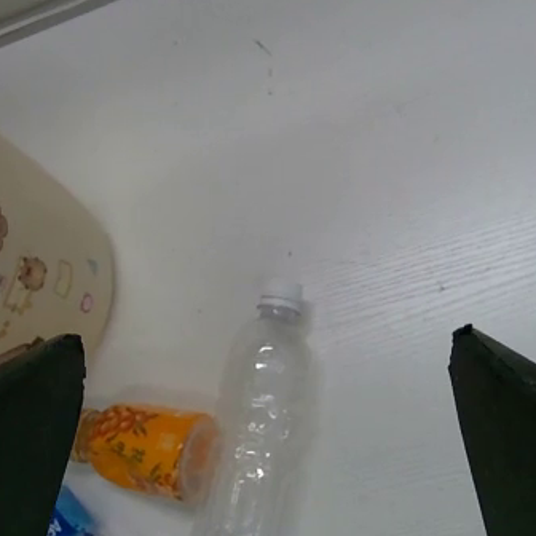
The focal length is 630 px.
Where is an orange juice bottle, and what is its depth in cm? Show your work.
Pixel: (149, 449)
Edge pixels: (135, 489), (156, 407)
Size in the image = sqrt((156 - 135)**2 + (489 - 407)**2) = 85 px
Actual size ~ 5.8 cm
Distance from the camera = focal length * actual size / size in the image = 630 * 5.8 / 85 = 43.0 cm
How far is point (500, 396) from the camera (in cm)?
11.3
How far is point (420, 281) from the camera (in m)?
0.484
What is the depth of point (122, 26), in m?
0.639
